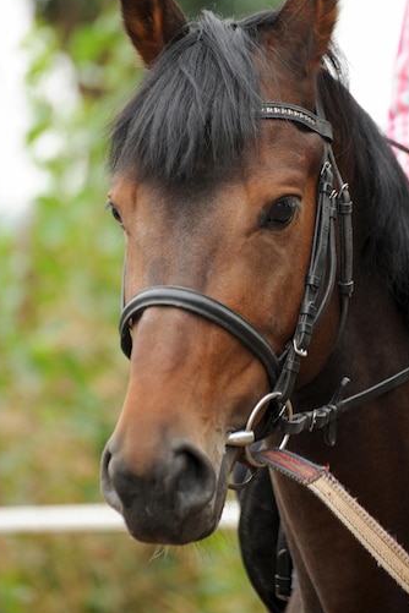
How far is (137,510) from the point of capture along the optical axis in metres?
4.02

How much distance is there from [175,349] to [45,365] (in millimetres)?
8589

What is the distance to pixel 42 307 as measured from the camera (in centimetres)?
1395

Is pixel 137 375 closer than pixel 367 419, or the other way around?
pixel 137 375

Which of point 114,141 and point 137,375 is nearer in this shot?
point 137,375

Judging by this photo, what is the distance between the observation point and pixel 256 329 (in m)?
4.36

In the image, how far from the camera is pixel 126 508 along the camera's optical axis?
13.2 ft

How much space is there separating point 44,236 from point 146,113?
8.55 metres

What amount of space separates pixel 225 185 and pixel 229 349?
0.36 metres

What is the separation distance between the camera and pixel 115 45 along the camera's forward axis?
45.5 feet

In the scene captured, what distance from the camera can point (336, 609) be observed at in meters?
5.08

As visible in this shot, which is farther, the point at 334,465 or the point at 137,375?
the point at 334,465

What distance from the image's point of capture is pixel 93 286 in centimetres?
1343

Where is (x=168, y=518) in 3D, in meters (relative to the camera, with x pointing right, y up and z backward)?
(-0.07, -0.40, -4.00)

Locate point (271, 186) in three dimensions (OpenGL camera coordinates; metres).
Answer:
(0.14, 0.25, -4.44)

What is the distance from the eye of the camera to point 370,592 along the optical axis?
5039 mm

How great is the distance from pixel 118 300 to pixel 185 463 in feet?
30.3

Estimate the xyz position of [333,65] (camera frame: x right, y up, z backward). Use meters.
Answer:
(0.32, 0.59, -5.14)

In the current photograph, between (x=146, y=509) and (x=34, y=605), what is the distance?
8335 millimetres

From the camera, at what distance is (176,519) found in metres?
4.00

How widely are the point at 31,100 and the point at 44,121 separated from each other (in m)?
0.22
